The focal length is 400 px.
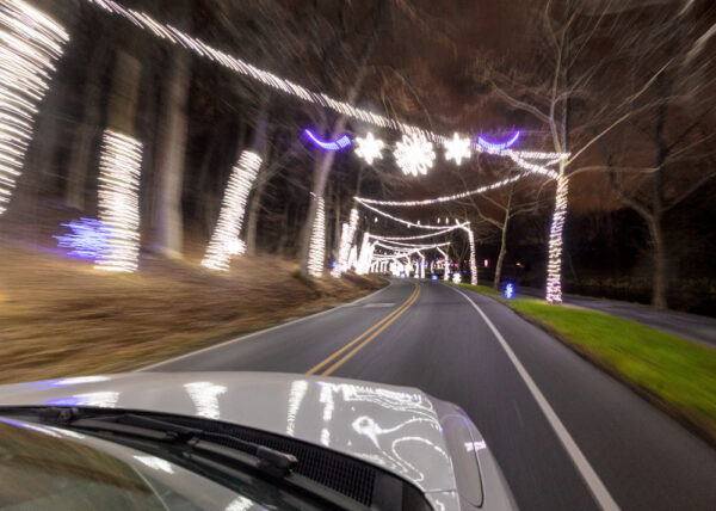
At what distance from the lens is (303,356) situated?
7.38 m

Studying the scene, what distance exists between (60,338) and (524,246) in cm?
8165

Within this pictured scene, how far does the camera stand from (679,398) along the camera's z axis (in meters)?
4.77

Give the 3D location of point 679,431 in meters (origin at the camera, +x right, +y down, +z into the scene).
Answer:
(3.28, 1.80, 4.07)

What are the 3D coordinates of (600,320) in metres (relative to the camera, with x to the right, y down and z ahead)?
(7.81, 2.09, 12.83)

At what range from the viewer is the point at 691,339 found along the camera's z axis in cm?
1093

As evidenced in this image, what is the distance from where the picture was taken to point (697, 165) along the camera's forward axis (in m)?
20.8

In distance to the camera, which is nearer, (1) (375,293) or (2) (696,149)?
(2) (696,149)

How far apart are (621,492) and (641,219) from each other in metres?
52.1

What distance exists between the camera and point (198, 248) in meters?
23.2

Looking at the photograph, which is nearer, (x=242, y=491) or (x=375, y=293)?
(x=242, y=491)

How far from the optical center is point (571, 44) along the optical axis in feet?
56.3

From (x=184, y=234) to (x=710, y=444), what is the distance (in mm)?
28523

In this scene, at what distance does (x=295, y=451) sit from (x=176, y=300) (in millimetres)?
11419

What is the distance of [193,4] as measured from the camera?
1405 cm

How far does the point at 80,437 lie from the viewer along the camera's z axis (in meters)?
2.01

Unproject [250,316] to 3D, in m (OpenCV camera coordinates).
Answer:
(-3.54, 2.02, 13.08)

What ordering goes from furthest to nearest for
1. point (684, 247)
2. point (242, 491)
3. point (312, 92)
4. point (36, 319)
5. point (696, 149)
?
point (684, 247) > point (696, 149) > point (312, 92) > point (36, 319) > point (242, 491)

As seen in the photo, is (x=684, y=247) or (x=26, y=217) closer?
(x=26, y=217)

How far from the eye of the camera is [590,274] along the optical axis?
59000 millimetres

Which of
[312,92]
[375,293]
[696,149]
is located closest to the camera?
[312,92]

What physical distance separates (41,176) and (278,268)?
1291 centimetres

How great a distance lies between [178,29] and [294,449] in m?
15.0
